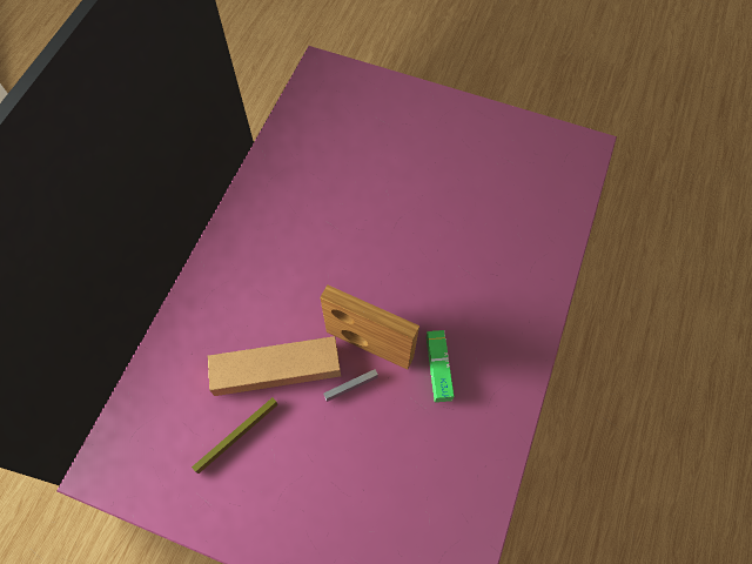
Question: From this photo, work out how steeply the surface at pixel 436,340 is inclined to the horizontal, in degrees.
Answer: 0°

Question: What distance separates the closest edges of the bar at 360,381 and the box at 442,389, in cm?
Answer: 8 cm

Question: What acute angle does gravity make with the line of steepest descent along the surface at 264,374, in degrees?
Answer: 89°

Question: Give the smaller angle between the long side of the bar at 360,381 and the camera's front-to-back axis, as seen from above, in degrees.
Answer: 63°

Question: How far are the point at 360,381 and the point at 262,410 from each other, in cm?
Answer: 14 cm

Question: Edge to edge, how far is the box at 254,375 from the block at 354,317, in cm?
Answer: 1 cm

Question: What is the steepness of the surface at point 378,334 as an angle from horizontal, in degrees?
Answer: 90°

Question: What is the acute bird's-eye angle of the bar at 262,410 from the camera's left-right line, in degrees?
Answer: 43°

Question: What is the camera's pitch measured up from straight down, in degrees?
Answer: 25°

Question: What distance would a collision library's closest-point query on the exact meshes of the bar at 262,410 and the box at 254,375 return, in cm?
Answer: 2 cm

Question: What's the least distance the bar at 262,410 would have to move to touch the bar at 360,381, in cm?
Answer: 7 cm

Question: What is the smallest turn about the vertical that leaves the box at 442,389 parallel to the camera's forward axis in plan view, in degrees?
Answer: 6°

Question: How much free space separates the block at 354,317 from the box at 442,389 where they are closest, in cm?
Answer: 2 cm

